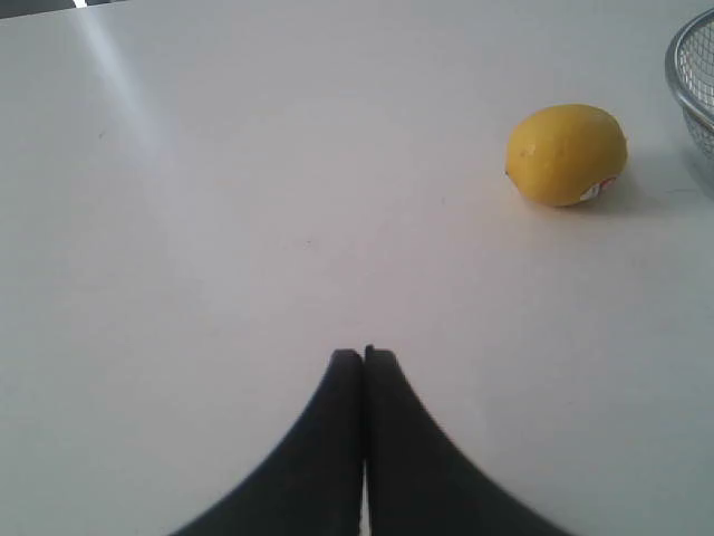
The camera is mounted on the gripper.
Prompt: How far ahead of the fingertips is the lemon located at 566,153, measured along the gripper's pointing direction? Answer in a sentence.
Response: Along the tool axis, the lemon located at 566,153 sits beyond the tool tip by 17.9 cm.

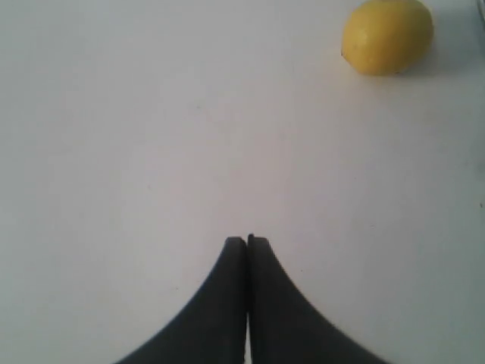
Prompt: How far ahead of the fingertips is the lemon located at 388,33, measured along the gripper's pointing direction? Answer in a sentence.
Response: Along the tool axis, the lemon located at 388,33 sits beyond the tool tip by 17.1 cm.

